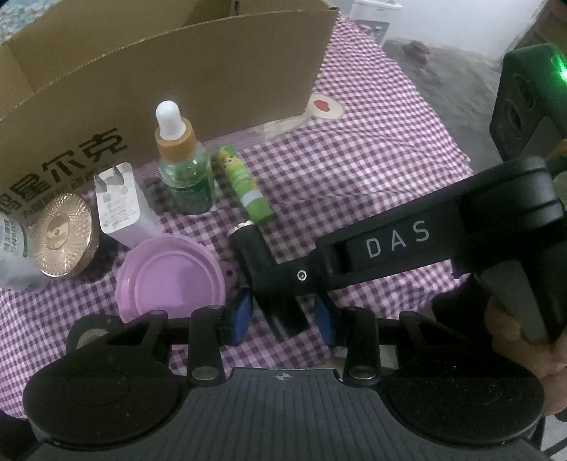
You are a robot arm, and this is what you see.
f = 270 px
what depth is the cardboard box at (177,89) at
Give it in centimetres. 13.2 centimetres
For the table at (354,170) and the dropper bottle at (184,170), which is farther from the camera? the table
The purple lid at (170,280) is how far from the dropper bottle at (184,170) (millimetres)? 70 millimetres
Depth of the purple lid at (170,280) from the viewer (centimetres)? 15.5 centimetres
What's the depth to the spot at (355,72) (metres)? 0.252 metres
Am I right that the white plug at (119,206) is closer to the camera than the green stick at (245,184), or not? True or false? true
